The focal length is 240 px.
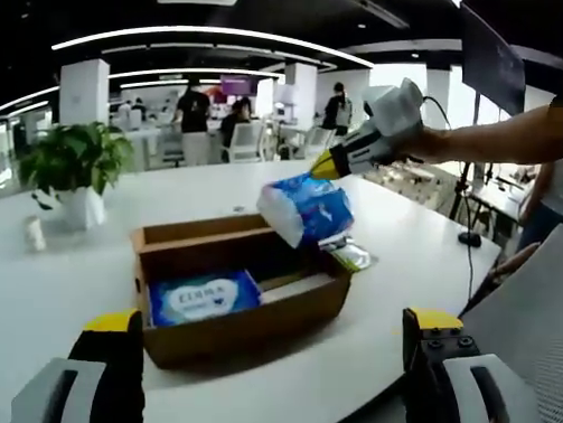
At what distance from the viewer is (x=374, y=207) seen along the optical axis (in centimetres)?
79.1

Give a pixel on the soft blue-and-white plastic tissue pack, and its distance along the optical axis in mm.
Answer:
[306, 209], 310 mm

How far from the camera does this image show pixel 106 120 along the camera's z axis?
439.0 centimetres

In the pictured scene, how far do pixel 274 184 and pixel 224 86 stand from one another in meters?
3.404

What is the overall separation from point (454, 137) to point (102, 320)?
1.321ft

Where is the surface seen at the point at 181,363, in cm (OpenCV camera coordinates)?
(-12.7, 19.8, 24.1)

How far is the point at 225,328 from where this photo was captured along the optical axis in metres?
0.250

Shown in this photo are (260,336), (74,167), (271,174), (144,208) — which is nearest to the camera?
(260,336)

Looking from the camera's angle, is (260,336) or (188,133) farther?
(188,133)

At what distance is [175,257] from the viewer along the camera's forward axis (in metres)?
0.344

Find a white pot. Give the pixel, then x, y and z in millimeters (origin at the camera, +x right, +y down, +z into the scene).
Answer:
(82, 209), at (-537, -2, 473)

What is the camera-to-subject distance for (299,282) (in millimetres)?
331

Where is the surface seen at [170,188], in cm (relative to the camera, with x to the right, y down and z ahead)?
(-42.5, -8.8, 83.8)

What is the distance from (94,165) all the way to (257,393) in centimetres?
60.4

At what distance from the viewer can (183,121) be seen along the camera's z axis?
104.01 inches

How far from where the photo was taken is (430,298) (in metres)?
0.380

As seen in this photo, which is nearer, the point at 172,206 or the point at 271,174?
the point at 172,206

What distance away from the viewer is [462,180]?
0.860 metres

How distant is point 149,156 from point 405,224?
353.7cm

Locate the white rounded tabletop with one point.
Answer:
(9, 299)

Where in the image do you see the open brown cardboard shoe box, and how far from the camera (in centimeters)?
[240, 297], 34.3 centimeters
